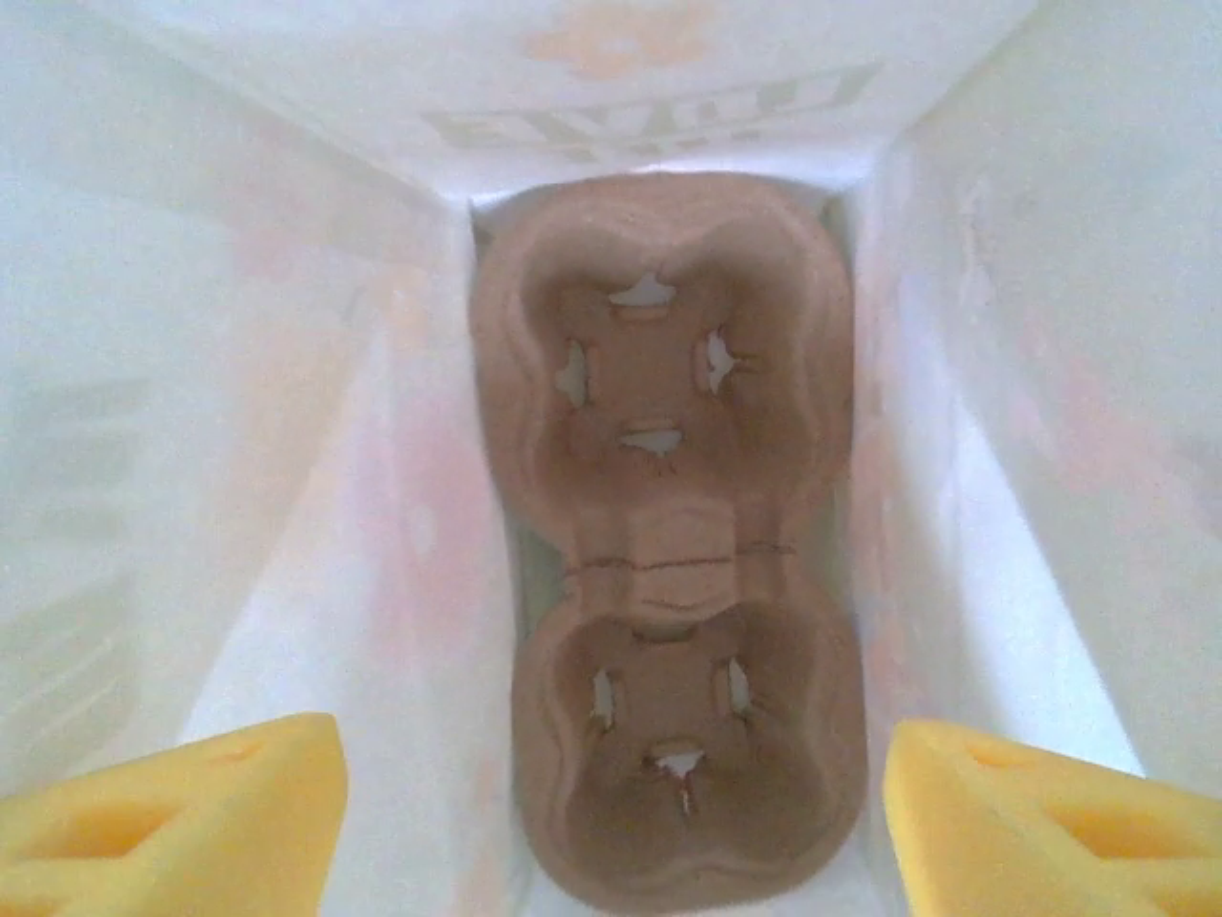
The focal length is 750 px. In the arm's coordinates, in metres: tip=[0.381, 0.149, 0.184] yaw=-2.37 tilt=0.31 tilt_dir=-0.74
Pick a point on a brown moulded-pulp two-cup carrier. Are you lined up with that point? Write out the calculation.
Brown moulded-pulp two-cup carrier: pixel (659, 535)
Where the gripper would land: (626, 536)
Error right in the picture ~ 0.010 m
Error up in the picture ~ 0.000 m
Picture right, in the arm's axes = (cos(yaw), sin(yaw)) = (cos(-2.37), sin(-2.37)) = (-0.717, -0.697)
Picture up, in the arm's axes = (-sin(yaw), cos(yaw)) = (0.697, -0.717)
Move = error right * picture right + error up * picture up = 0.010 * (-0.717, -0.697) + 0.000 * (0.697, -0.717) = (-0.007, -0.007) m
New position = tip + move = (0.381, 0.149) + (-0.007, -0.007) = (0.374, 0.142) m
Distance to move = sqrt((-0.007)**2 + (-0.007)**2) = 0.010 m
Lined up (within 0.02 m)? 0.010 < 0.02, so yes
